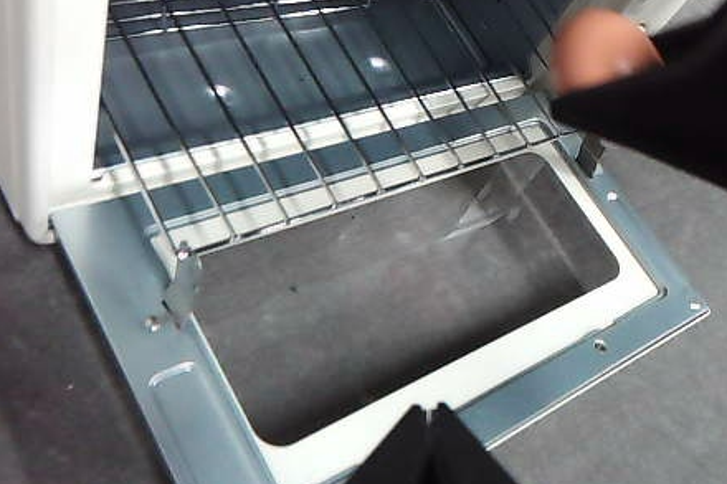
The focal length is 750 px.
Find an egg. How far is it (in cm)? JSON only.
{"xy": [600, 48], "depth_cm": 32.6}
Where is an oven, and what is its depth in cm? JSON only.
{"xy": [250, 81], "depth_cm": 41.3}
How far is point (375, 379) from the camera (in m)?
0.364
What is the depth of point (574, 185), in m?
0.443
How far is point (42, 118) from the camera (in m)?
0.240
